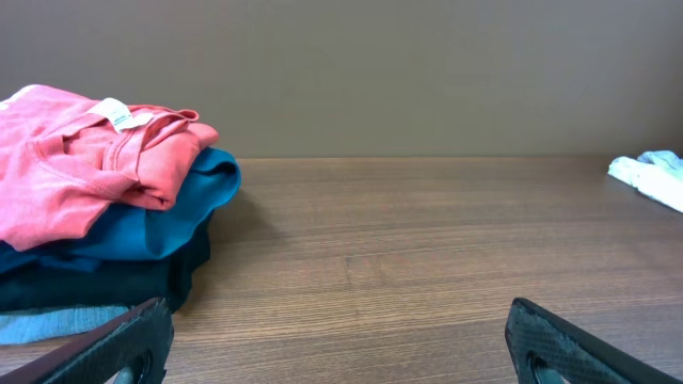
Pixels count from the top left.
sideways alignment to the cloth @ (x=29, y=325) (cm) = left: 24.5
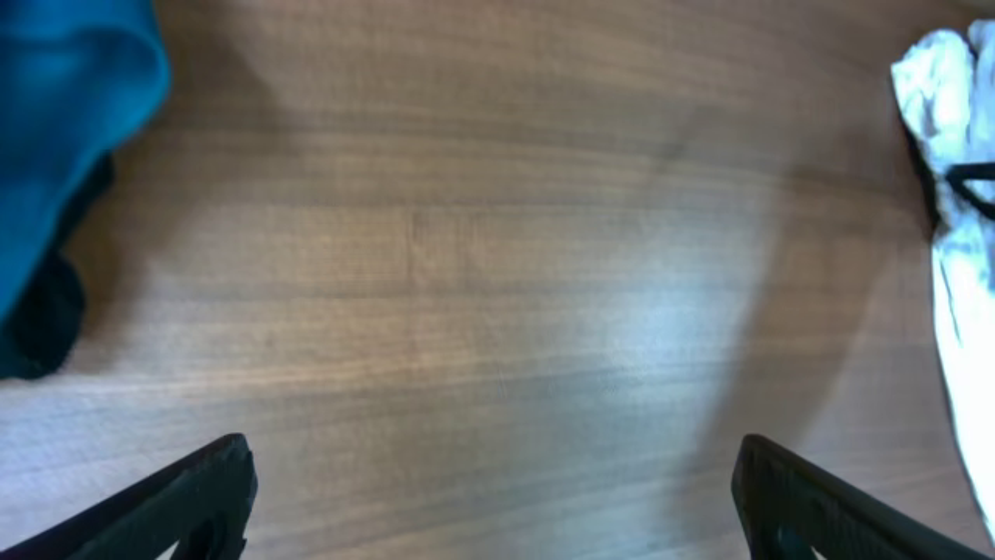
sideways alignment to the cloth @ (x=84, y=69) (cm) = left: 14.0
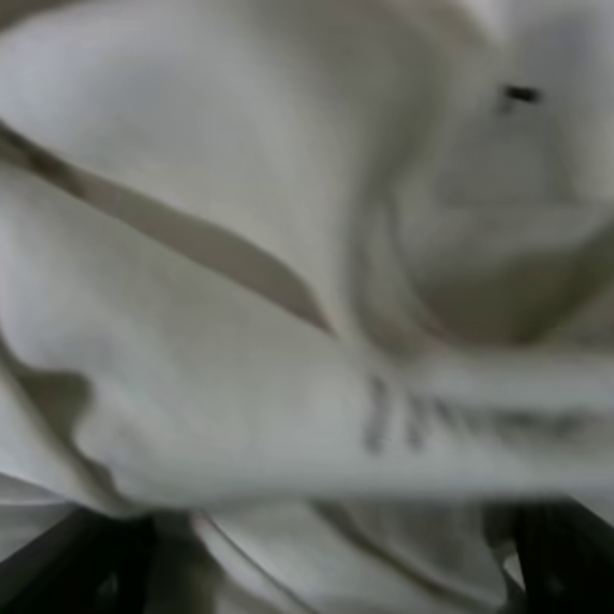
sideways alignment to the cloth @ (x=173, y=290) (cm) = left: 2.1
